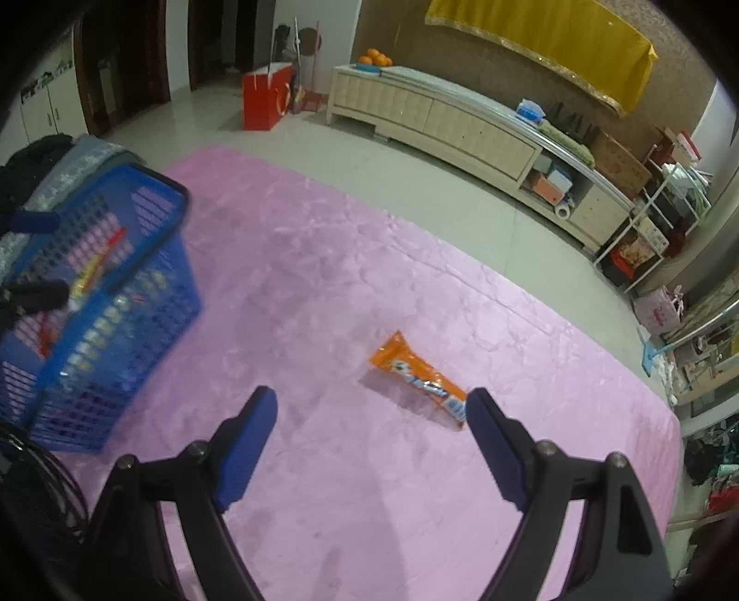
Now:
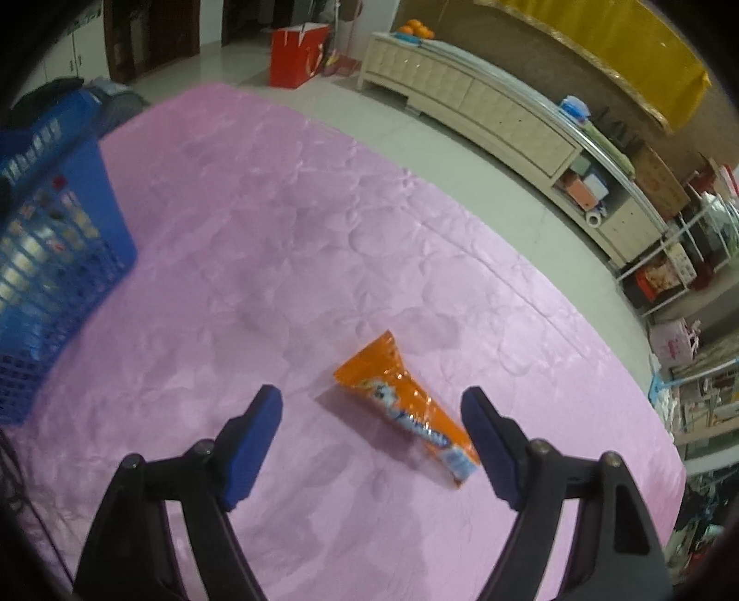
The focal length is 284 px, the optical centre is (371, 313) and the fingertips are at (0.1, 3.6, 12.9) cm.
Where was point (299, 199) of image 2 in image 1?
[318, 249]
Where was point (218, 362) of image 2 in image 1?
[288, 368]
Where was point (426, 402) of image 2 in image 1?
[431, 371]
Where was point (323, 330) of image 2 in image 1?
[355, 337]
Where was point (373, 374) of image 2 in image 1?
[393, 357]
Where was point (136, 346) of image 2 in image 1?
[219, 367]
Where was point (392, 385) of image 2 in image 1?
[407, 362]
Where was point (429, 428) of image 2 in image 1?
[434, 386]
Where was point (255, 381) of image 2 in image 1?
[317, 377]
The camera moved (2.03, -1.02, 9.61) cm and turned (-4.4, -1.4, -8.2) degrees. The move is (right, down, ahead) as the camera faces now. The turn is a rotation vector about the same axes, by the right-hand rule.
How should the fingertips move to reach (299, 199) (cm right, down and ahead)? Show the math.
Match in image 1: (318, 249)
Lens distortion: too large to triangulate
Estimated depth ≈ 21.8 cm
Right of the camera ≈ -6.0 cm
Down from the camera ≈ -9.5 cm
From the fingertips = (right, down, depth) - fingertips = (-6.0, -9.5, 21.8) - (0.1, 3.6, 12.9) = (-6.1, -13.1, 8.9) cm
If I closed now, would that point be between the fingertips? no
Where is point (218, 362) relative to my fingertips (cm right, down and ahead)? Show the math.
Match in image 1: (288, 368)
Lens distortion: too large to triangulate
Estimated depth ≈ 15.3 cm
Right of the camera ≈ -9.4 cm
Down from the camera ≈ 3.0 cm
From the fingertips = (right, down, depth) - fingertips = (-9.4, 3.0, 15.3) - (0.1, 3.6, 12.9) = (-9.5, -0.6, 2.4) cm
If I closed now, would that point be between the fingertips? no
